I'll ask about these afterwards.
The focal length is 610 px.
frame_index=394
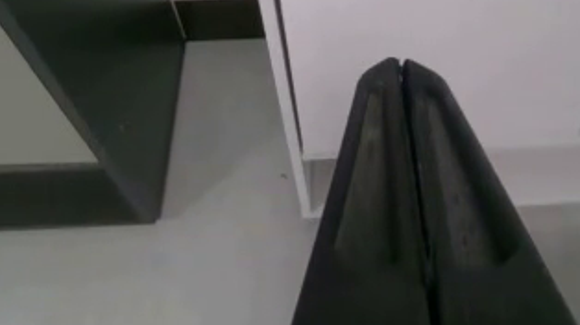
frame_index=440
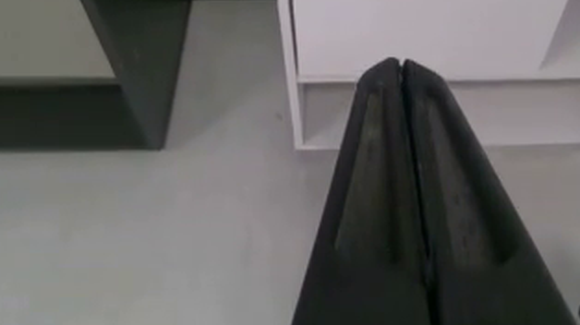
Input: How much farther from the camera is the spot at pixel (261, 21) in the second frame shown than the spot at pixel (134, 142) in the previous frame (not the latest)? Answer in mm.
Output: 208mm.
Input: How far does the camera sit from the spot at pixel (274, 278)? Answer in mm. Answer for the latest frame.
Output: 580mm.
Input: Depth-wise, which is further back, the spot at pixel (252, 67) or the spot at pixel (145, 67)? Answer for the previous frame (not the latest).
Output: The spot at pixel (252, 67).
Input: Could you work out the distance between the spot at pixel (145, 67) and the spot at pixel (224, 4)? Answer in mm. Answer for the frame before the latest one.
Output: 139mm.
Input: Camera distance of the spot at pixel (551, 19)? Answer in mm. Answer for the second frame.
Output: 456mm.
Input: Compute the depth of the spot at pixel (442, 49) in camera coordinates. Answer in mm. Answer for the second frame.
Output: 492mm.
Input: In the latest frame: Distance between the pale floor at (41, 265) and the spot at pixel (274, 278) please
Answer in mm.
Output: 220mm.
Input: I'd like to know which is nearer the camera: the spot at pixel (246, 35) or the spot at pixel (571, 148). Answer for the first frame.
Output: The spot at pixel (571, 148).
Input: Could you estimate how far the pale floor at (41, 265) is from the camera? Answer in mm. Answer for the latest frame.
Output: 603mm.
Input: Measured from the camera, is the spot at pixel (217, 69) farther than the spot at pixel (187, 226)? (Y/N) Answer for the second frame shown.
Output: Y.
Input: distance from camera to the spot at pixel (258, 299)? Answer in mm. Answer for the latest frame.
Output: 570mm.
